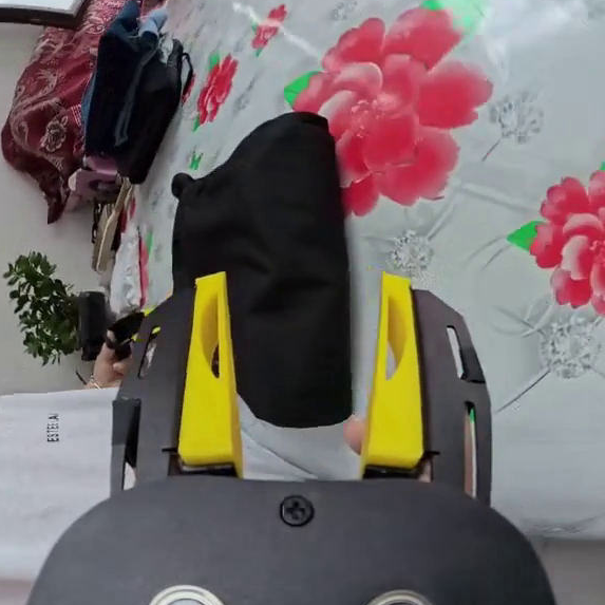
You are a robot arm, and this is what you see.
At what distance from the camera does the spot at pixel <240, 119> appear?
36.0 cm or so.
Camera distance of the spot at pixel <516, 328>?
The spot at pixel <516, 328> sits about 14.6 cm away.
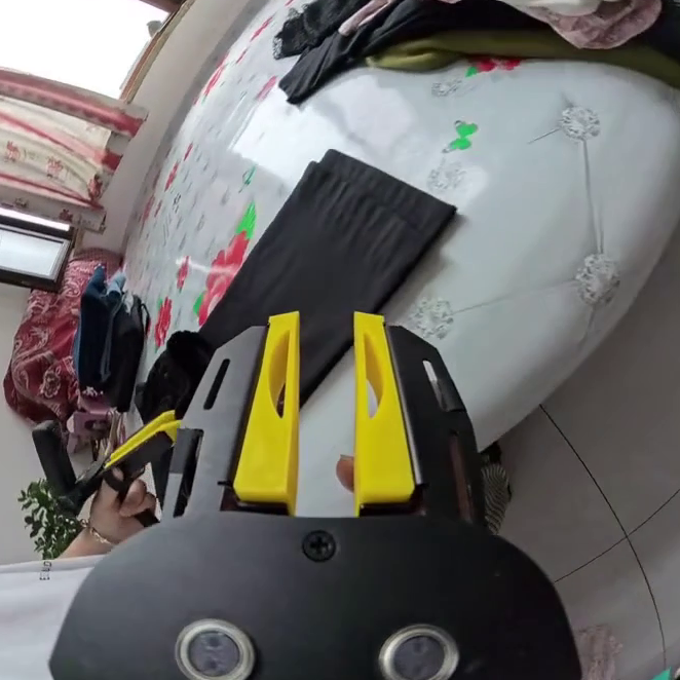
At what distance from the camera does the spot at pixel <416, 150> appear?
22.8 cm or so.
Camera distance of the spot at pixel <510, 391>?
The spot at pixel <510, 391> sits about 17.2 cm away.
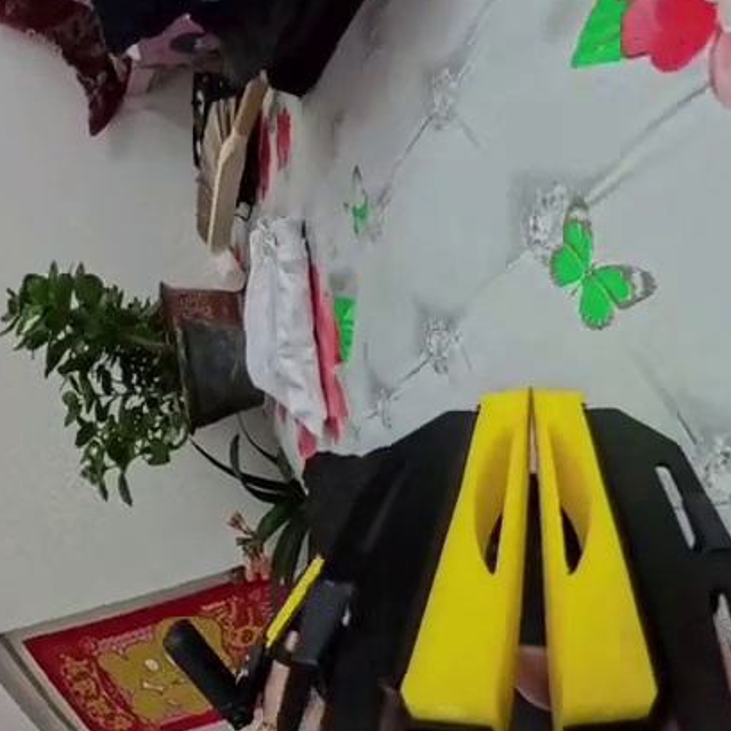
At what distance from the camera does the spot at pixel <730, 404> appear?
11.9 cm or so.
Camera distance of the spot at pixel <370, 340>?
The spot at pixel <370, 340> sits about 39.2 cm away.
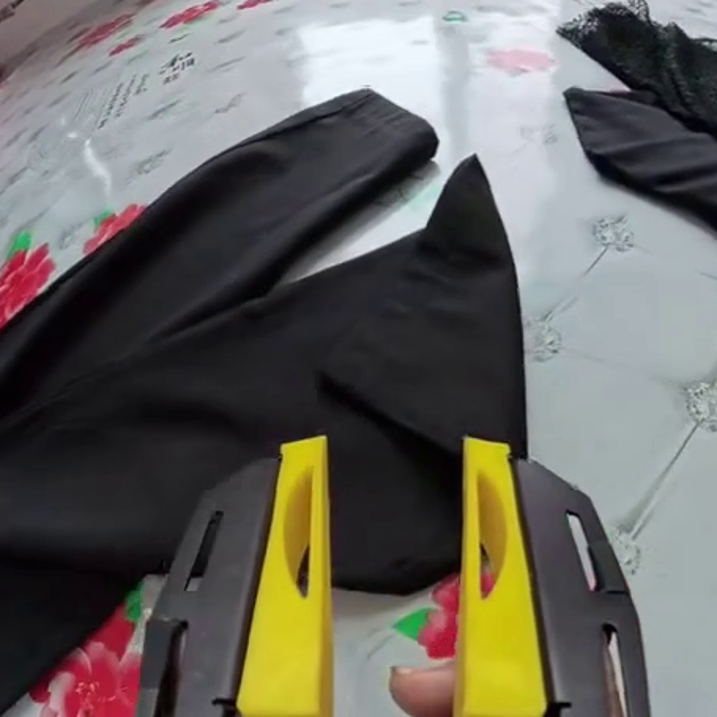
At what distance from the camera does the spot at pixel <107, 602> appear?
22.6 cm or so.
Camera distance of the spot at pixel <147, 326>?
The spot at pixel <147, 326> sits about 32.8 cm away.
